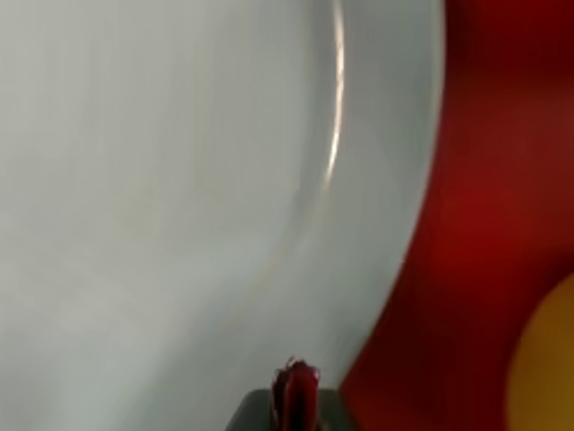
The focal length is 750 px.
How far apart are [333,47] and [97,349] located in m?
0.07

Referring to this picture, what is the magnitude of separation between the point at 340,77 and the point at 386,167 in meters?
0.02

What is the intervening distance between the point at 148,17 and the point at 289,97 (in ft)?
0.09

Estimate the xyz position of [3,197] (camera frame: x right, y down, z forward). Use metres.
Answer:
(-0.048, -0.003, 0.126)

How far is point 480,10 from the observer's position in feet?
0.48

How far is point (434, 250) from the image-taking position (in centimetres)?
15.5

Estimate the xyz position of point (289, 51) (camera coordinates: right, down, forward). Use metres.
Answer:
(0.000, -0.029, 0.131)

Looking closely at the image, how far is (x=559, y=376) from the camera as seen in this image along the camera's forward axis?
0.468ft

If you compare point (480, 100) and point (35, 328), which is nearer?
point (35, 328)

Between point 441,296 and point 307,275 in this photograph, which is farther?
point 441,296

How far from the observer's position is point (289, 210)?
134mm

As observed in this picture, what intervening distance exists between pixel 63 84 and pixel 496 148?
0.284ft

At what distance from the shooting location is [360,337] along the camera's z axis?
0.14 meters

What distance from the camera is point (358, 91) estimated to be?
13.2 centimetres

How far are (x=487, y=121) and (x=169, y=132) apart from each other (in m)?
0.07

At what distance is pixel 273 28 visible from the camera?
131mm

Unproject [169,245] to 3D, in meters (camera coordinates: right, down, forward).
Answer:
(-0.021, 0.005, 0.134)

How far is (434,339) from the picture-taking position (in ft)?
0.52

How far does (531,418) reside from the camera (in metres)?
0.15

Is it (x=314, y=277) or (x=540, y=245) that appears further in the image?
(x=540, y=245)
